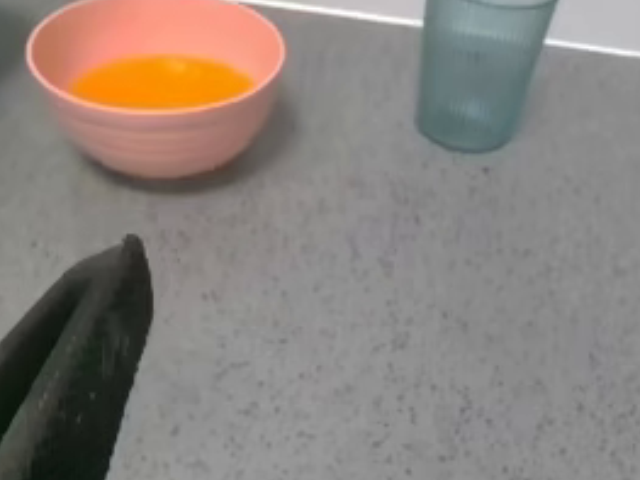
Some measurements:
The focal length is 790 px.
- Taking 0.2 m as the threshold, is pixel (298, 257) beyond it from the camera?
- Yes.
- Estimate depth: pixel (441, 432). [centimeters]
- 37 cm.
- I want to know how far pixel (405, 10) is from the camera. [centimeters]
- 69 cm.
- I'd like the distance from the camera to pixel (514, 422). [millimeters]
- 373 mm.
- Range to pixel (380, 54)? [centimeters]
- 65 cm.
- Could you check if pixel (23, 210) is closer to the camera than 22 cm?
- No.
